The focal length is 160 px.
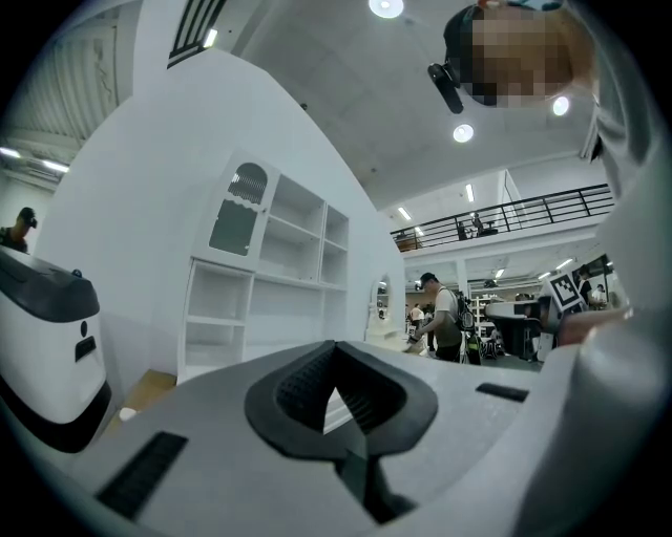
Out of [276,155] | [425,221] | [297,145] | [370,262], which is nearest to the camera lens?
[276,155]

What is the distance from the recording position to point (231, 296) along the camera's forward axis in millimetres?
827

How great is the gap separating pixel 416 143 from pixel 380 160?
115.9 centimetres

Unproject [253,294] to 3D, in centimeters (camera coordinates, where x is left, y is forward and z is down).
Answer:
(52.4, 94.8, 17.3)

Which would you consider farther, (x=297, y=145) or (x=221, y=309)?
(x=297, y=145)

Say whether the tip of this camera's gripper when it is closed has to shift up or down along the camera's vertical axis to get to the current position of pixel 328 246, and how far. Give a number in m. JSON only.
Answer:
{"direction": "up", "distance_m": 0.211}

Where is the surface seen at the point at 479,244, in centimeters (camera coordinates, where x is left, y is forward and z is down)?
(-369.9, 323.1, -57.8)

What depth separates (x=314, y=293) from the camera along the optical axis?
1303mm

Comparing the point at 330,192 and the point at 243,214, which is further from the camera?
the point at 330,192

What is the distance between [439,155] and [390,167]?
1508mm

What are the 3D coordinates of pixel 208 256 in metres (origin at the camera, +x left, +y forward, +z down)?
(0.545, 0.577, -0.047)

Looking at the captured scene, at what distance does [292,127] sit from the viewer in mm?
1309

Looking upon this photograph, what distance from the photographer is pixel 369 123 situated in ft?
10.614

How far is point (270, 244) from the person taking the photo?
1057 mm

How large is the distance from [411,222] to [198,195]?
5579 millimetres

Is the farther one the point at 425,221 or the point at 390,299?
the point at 425,221

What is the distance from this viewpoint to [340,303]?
1.227 m

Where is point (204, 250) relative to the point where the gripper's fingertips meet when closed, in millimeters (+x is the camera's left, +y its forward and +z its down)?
(568, 456, -127)

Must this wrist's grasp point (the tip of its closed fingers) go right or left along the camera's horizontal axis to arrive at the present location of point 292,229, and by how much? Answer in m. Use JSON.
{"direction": "left", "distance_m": 0.276}

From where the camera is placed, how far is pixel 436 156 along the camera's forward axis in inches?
133.33

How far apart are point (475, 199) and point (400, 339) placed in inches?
193.01

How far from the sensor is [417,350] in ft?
4.630

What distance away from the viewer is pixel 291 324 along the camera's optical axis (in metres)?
1.113

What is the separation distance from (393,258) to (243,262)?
7.561ft

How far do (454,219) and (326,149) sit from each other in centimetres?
436.4

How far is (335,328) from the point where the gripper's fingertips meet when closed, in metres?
1.181

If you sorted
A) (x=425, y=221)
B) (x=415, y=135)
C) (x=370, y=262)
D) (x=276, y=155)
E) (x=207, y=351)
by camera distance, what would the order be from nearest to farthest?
(x=207, y=351)
(x=276, y=155)
(x=370, y=262)
(x=415, y=135)
(x=425, y=221)
